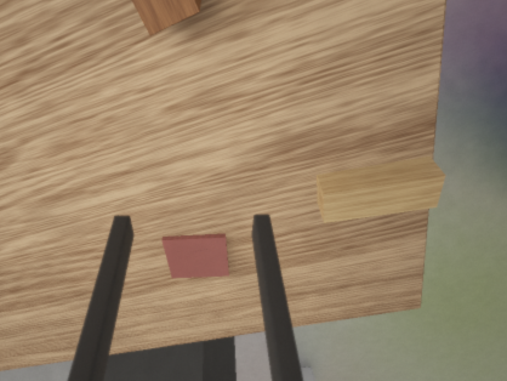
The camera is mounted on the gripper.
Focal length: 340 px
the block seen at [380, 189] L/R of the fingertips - Right.
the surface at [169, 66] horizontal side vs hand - Left.
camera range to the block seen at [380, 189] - 0.292 m.
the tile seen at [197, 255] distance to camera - 0.390 m.
